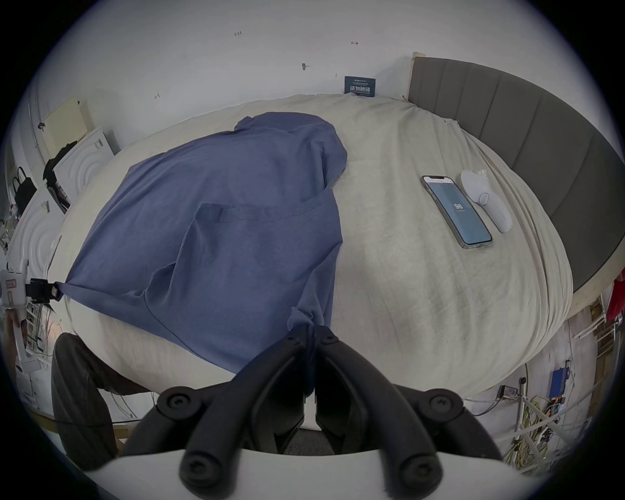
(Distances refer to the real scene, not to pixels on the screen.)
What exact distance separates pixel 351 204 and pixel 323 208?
0.139 ft

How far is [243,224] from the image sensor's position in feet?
0.678

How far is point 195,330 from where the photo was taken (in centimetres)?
14.4

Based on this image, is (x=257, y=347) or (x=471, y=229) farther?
(x=471, y=229)

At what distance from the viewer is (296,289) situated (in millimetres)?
168

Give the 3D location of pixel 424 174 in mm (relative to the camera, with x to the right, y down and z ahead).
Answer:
(197, -134, 270)

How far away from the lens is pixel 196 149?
13.81 inches

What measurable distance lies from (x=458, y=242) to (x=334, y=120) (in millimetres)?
421

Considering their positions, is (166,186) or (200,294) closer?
(200,294)

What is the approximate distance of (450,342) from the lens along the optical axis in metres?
0.132

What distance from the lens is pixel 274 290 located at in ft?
0.551

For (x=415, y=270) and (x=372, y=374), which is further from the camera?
(x=415, y=270)

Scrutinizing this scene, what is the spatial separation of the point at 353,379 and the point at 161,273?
225 millimetres

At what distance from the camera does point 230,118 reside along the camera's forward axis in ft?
1.703

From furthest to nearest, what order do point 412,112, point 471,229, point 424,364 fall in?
point 412,112, point 471,229, point 424,364

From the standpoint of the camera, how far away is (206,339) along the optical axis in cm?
14.1

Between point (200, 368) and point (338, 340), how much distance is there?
14.5cm

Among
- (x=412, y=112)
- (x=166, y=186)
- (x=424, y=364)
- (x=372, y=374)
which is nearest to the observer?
(x=372, y=374)

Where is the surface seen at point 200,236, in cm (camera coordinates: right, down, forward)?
(-13.0, -1.7, 19.0)

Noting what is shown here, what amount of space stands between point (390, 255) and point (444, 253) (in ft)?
0.242

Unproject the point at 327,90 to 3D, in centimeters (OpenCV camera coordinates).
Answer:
(8.3, -91.0, 78.8)

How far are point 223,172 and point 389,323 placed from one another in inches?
12.96

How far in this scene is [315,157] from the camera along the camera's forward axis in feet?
0.898
